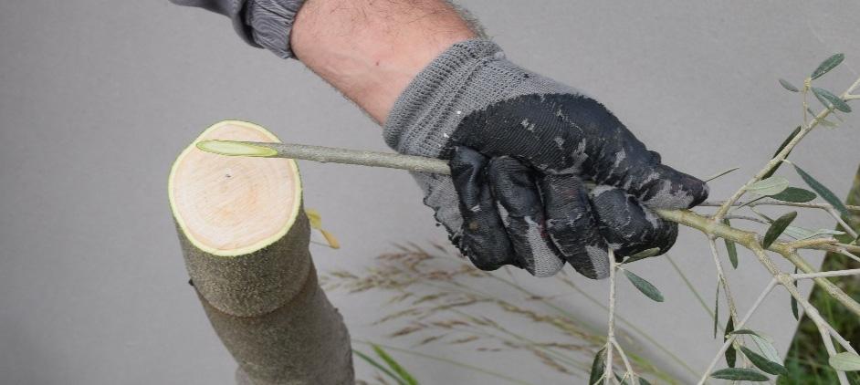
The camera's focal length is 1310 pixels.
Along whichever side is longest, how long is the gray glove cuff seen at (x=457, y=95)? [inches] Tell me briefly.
Around 3.2 inches, longest side.
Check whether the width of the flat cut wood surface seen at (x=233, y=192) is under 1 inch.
No.
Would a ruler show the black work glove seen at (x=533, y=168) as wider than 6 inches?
No.
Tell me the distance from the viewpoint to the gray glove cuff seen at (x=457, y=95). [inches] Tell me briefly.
27.9 inches from the camera.
